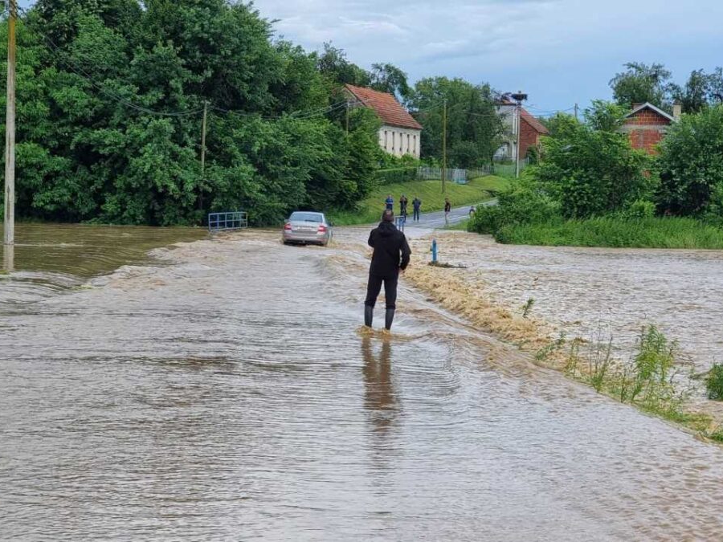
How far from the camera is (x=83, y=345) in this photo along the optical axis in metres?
14.5

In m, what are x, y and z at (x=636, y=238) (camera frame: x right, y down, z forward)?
(13.69, -1.64, 49.93)

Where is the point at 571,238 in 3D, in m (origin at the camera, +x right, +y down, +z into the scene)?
(10.54, -1.65, 50.47)

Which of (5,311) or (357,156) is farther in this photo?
(357,156)

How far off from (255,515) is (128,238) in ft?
121

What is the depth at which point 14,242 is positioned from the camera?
3692 centimetres

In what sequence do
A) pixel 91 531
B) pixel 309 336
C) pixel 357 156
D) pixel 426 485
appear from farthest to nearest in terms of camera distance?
pixel 357 156 > pixel 309 336 > pixel 426 485 > pixel 91 531

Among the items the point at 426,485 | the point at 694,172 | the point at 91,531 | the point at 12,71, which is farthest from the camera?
the point at 694,172

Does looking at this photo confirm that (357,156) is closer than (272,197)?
No

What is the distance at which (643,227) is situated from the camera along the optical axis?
5063 centimetres

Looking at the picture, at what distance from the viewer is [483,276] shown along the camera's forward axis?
100.0 ft

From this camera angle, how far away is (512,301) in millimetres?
23541

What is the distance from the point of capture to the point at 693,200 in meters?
52.8

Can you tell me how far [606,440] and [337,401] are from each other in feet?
9.94

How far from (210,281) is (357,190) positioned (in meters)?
41.2

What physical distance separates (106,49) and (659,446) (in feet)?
161

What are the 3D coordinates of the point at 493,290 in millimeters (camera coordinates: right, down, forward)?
(3435, 501, 26201)

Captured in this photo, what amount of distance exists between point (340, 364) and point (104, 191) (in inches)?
1691

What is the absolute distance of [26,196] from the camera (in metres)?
55.5

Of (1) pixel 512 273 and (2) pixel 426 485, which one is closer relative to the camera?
(2) pixel 426 485

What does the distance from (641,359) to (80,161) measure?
1818 inches

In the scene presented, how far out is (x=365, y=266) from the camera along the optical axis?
1247 inches

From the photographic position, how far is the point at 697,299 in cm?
2557
